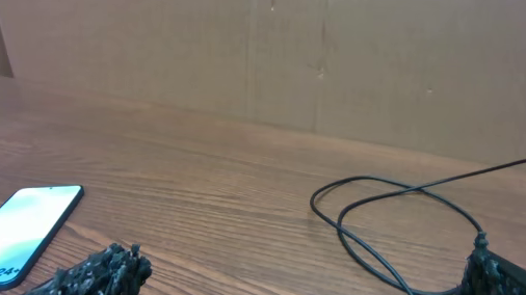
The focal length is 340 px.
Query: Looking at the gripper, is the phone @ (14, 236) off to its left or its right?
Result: Left.
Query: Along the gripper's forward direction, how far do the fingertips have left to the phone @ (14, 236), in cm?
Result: 20.0 centimetres.
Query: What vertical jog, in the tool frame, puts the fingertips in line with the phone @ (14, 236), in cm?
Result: Down by 16.2 centimetres.
